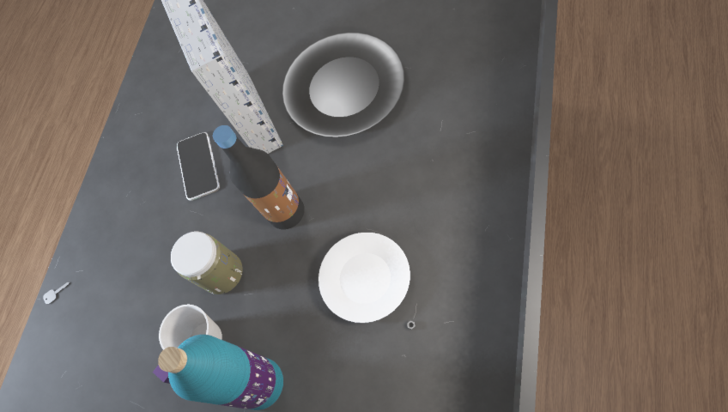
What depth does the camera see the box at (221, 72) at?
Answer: 0.901 metres
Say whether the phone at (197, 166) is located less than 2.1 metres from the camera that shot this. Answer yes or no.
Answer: yes
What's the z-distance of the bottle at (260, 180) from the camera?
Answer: 0.890 metres
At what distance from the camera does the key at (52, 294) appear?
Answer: 1.098 metres
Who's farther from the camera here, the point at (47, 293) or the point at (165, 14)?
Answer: the point at (165, 14)
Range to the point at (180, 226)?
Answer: 1.110 metres
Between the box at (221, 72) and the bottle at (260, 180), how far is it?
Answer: 0.190 metres
